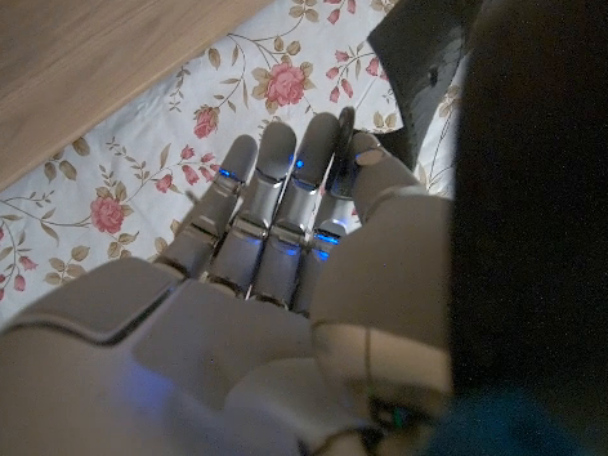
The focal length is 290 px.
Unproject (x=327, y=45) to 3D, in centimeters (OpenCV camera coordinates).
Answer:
(3.3, -24.8, 43.4)

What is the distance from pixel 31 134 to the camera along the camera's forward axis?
11.77 inches

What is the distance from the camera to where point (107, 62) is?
0.293 metres

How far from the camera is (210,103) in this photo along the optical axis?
1.338 feet

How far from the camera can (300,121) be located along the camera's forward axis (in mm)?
430

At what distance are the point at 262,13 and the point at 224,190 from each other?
39.3 cm

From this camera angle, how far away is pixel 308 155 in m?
0.129

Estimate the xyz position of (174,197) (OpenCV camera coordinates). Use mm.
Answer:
(-189, -40, 403)

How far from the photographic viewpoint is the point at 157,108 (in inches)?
15.56

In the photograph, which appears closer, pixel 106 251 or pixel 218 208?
pixel 218 208

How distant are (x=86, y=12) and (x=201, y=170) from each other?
7.86 inches

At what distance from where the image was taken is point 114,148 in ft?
1.268

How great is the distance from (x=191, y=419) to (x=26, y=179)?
0.493m

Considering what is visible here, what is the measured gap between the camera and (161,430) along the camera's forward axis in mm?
44

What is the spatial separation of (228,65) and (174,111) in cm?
9.9

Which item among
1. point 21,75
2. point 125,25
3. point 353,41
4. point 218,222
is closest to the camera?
point 218,222

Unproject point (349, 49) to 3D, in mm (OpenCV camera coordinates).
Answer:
(66, -244, 439)

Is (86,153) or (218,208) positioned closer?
(218,208)

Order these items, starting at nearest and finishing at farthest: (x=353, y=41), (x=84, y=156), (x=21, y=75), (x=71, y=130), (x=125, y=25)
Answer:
(x=21, y=75) → (x=125, y=25) → (x=71, y=130) → (x=84, y=156) → (x=353, y=41)

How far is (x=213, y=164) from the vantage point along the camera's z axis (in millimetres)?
410

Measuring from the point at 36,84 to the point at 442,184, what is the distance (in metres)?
0.519

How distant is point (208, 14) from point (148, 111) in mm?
144

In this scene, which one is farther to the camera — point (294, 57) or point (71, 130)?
point (294, 57)
